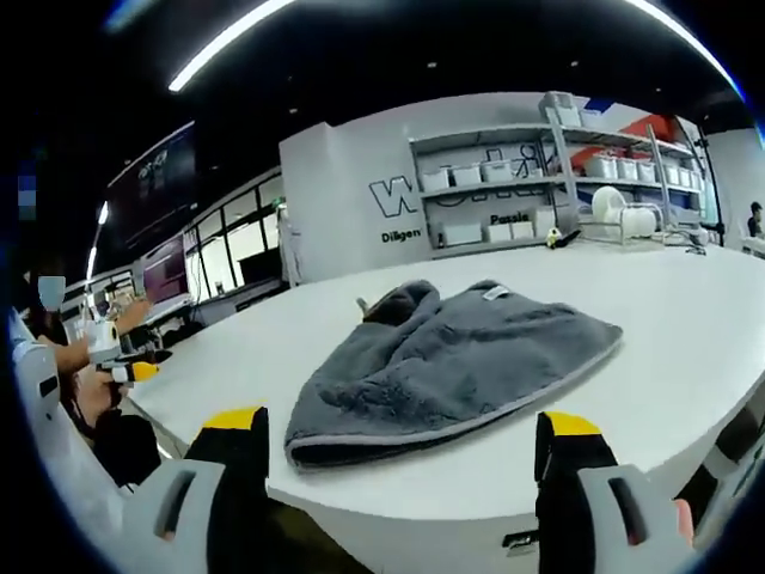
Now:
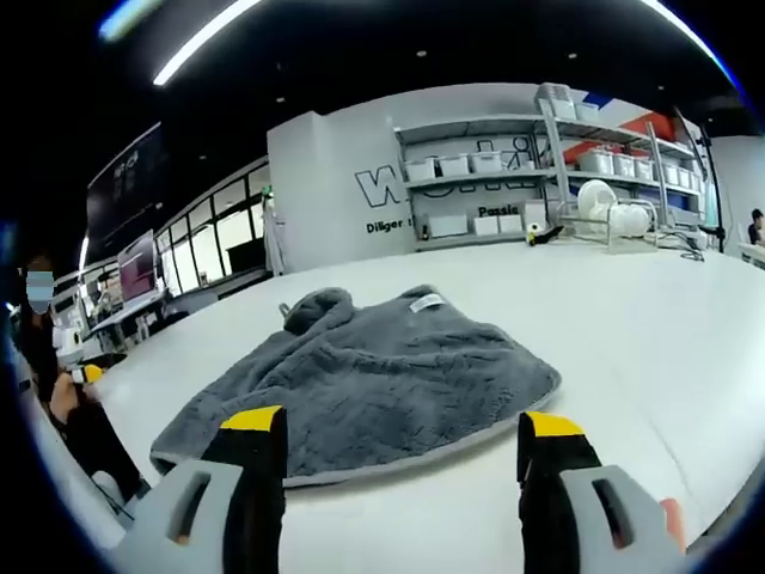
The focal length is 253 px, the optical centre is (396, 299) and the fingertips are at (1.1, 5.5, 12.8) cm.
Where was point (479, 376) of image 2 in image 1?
[571, 333]
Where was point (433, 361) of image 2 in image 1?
[537, 326]
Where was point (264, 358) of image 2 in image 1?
[383, 337]
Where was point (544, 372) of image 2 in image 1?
[609, 329]
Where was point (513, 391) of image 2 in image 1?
[593, 342]
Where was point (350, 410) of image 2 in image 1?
[492, 366]
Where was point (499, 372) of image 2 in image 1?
[580, 331]
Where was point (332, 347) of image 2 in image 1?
[450, 323]
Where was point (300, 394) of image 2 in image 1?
[435, 363]
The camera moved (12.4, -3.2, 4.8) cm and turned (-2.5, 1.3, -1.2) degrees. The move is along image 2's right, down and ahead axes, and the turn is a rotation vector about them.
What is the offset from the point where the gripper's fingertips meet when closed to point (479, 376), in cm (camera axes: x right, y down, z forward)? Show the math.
In image 1: (571, 333)
Lens distortion: too large to triangulate
Depth by eye ≈ 19.2 cm
Right of the camera ≈ 6.8 cm
Down from the camera ≈ 6.3 cm
Offset = (right, down, depth) − fingertips = (6.8, 6.3, 19.2) − (1.1, 5.5, 12.8) = (5.7, 0.8, 6.4) cm
Would the fingertips close on that exact spot? no
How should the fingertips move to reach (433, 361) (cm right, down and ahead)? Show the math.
In image 1: (537, 326)
Lens distortion: too large to triangulate
Depth by eye ≈ 22.4 cm
Right of the camera ≈ 3.3 cm
Down from the camera ≈ 5.7 cm
Offset = (right, down, depth) − fingertips = (3.3, 5.7, 22.4) − (1.1, 5.5, 12.8) = (2.2, 0.2, 9.6) cm
Would the fingertips close on that exact spot? no
